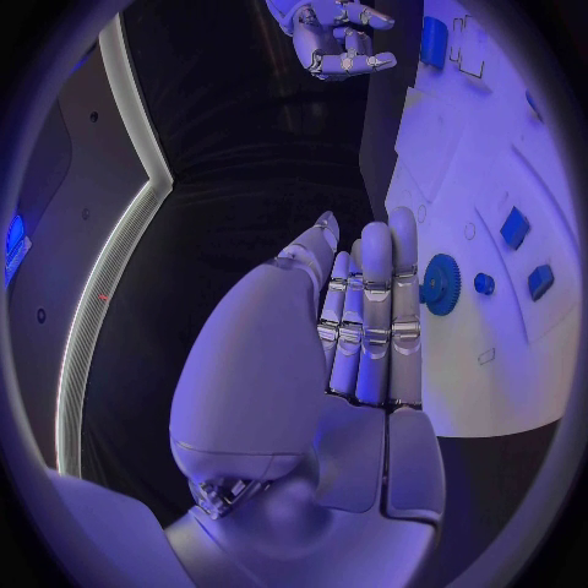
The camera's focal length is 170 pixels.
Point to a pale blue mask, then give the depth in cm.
not in the image

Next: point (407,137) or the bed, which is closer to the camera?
not in this picture

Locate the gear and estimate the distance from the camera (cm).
(441,286), 14 centimetres

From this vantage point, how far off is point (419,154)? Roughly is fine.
17 centimetres

